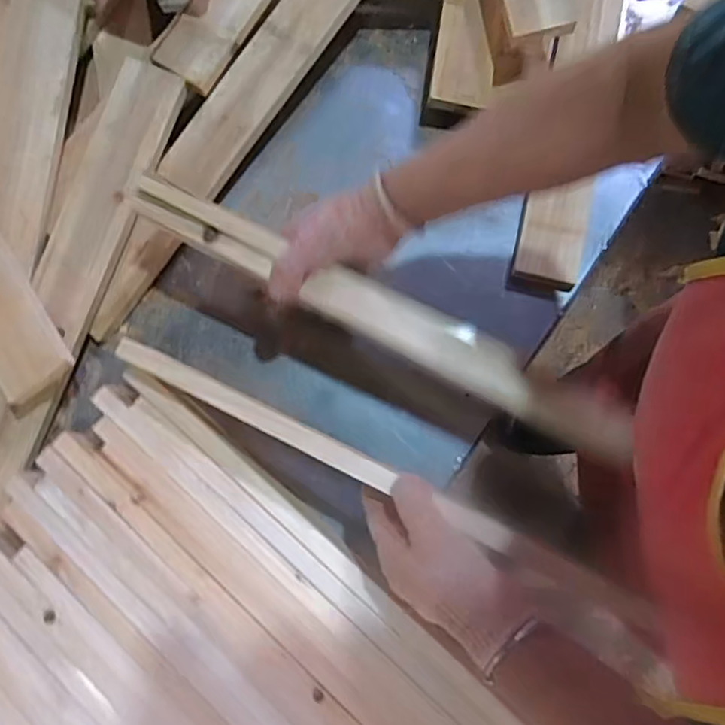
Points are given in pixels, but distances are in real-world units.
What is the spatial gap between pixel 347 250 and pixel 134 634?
0.394 meters

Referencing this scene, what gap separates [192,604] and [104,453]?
163mm

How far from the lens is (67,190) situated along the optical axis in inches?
24.67

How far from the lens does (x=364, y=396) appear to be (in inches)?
24.19

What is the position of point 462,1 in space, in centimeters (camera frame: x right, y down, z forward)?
(11.9, -43.2, 68.4)

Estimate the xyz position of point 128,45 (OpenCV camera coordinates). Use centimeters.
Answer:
(-27.7, -37.5, 67.8)

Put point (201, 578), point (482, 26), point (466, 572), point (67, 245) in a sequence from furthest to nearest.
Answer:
1. point (482, 26)
2. point (67, 245)
3. point (201, 578)
4. point (466, 572)

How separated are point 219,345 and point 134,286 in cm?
11.4

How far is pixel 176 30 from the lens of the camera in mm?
641

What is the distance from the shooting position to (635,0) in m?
0.743

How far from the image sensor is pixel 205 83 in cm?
64.5

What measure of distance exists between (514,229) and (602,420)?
262mm

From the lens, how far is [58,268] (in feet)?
1.982

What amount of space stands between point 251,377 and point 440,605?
1.045ft

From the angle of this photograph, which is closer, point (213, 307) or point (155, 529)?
point (155, 529)

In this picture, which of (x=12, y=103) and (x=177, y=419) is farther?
(x=12, y=103)

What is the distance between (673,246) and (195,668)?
1444 millimetres

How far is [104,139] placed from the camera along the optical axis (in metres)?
0.633

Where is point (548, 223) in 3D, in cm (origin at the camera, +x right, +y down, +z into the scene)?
(20.9, -15.5, 64.1)

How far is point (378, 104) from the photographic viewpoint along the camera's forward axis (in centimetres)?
69.3

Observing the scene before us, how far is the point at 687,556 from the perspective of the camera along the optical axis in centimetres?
27.8

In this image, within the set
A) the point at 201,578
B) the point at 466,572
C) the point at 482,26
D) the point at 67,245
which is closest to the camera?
the point at 466,572

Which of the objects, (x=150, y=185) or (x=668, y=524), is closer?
(x=668, y=524)
